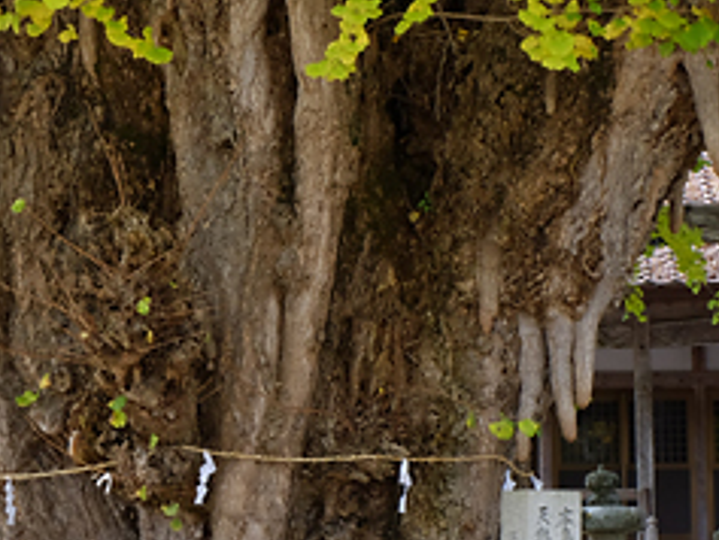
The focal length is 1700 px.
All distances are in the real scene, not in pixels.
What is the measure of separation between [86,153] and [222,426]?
4.44 ft

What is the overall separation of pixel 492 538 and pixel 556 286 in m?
1.21

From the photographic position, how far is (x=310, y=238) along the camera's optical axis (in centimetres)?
730

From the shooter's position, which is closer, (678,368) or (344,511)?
(344,511)

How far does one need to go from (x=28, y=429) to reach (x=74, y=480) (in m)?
0.32

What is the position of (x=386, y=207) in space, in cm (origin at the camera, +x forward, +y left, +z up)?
(771, -12, 28)

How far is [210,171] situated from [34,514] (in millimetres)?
1839

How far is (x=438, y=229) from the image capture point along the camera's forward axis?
25.4 feet

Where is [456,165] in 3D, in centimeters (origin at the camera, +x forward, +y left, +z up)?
(771, -44, 47)

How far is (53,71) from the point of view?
7714mm

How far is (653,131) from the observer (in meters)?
7.64

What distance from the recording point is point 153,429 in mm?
7266

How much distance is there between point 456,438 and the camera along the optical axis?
7682 millimetres

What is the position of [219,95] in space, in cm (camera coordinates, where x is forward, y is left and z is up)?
(749, 61, 76)

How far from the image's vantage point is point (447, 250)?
25.4ft

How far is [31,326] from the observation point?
754 centimetres

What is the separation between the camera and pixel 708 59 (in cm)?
734

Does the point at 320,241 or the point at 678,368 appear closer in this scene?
the point at 320,241

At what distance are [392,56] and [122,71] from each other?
122 cm

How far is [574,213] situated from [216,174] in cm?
161
